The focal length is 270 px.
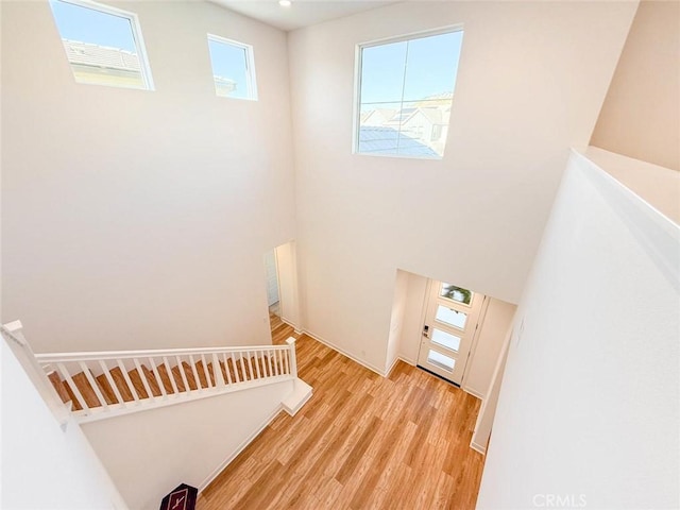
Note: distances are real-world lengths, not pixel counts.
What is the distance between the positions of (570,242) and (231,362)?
436cm

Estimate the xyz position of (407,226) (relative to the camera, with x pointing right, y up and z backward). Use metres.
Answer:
(0.94, 0.39, -3.74)

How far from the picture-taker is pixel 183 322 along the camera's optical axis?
3680 mm

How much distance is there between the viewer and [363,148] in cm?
386

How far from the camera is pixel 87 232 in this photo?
8.79ft

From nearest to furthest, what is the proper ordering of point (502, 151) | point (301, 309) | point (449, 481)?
point (502, 151), point (449, 481), point (301, 309)

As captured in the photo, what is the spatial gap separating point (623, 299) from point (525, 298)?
233cm

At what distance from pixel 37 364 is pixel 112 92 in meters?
2.44

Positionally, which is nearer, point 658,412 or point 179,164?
point 658,412

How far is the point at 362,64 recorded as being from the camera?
3.51 metres

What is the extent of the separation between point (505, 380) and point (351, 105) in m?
3.66

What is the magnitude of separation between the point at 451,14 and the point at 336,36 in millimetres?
1458

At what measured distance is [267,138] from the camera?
409 centimetres

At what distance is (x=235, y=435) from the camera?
3.41 meters

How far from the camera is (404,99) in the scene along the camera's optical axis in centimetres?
338

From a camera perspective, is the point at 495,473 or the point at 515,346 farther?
the point at 515,346

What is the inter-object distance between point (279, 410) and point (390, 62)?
5107mm

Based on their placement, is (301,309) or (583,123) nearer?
(583,123)

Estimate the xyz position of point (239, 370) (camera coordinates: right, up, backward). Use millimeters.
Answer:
(-1548, -1777, -4129)

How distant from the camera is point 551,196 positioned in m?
2.66

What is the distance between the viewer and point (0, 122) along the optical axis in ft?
6.86

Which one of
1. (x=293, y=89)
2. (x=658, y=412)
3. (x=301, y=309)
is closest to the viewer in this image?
(x=658, y=412)

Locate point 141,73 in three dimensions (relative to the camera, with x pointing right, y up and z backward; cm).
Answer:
(-205, 187, -277)
